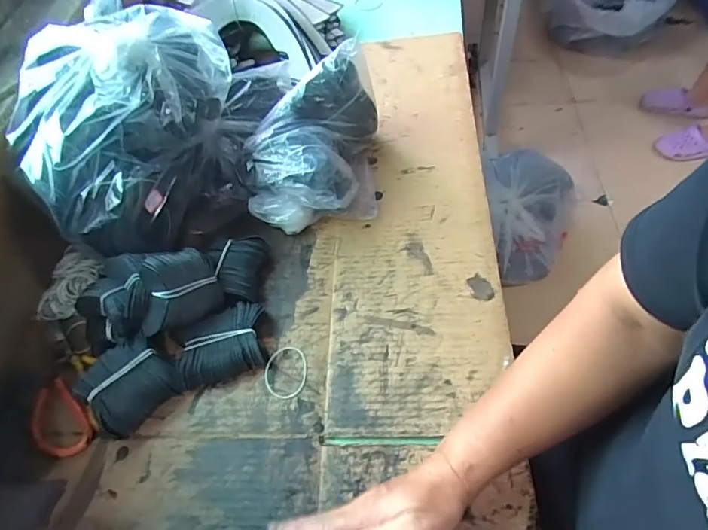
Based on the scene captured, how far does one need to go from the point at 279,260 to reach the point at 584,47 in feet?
6.639

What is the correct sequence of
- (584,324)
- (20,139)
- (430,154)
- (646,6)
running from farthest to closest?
(646,6) → (430,154) → (20,139) → (584,324)

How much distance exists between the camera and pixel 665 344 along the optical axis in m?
0.364

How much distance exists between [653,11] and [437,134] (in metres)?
1.874

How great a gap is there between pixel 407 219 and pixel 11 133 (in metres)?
0.447

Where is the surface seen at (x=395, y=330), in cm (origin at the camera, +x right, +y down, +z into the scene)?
(4.6, 7.3, 53.5)

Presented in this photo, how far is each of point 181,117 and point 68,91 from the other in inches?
4.46

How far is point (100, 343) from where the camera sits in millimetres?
533

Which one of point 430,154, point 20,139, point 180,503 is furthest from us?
point 430,154

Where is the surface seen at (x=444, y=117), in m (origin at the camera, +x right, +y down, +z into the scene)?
(0.134, -0.221, 0.715)

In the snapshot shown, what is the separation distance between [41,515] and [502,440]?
42.8cm

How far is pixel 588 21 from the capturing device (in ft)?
6.305

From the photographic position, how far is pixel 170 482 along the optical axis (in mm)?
464

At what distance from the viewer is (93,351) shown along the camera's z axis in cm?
54.0

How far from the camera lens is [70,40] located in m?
0.506

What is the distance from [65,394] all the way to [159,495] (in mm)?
164

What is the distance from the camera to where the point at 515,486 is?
0.440m

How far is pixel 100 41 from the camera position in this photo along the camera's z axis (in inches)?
19.71

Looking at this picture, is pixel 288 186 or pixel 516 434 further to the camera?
pixel 288 186

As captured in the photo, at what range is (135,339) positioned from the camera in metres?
0.504

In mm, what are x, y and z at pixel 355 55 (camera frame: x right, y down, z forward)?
(1, -261, 596)

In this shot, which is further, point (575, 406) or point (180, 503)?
point (180, 503)

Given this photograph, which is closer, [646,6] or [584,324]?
[584,324]
